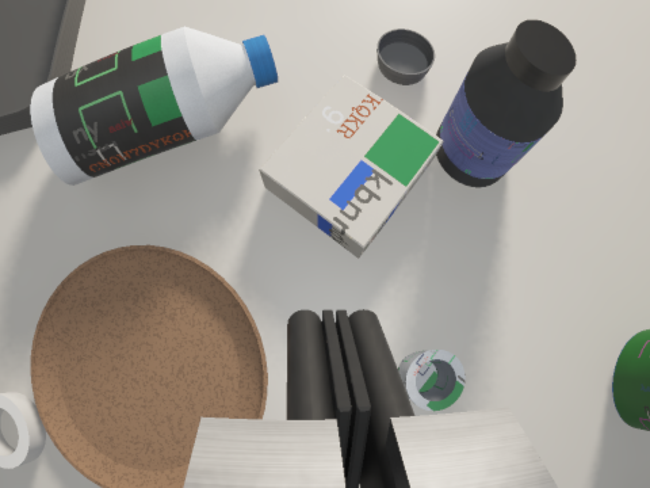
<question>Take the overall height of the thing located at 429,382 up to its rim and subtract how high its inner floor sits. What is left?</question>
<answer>1.2 inches</answer>
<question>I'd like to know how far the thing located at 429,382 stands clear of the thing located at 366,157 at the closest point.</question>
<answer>2.3 inches</answer>
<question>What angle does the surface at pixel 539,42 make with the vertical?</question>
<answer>90 degrees</answer>
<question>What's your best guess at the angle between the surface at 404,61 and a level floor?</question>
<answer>0 degrees</answer>
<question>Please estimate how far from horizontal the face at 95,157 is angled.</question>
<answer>75 degrees</answer>
